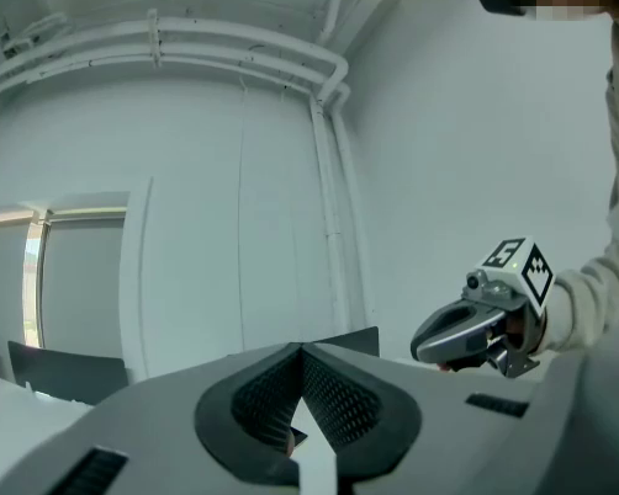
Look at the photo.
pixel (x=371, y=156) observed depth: 1302 mm
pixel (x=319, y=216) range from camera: 1147 mm
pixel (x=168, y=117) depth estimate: 849 mm
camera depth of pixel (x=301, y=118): 1315 mm
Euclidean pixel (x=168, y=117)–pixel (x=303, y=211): 1060 mm
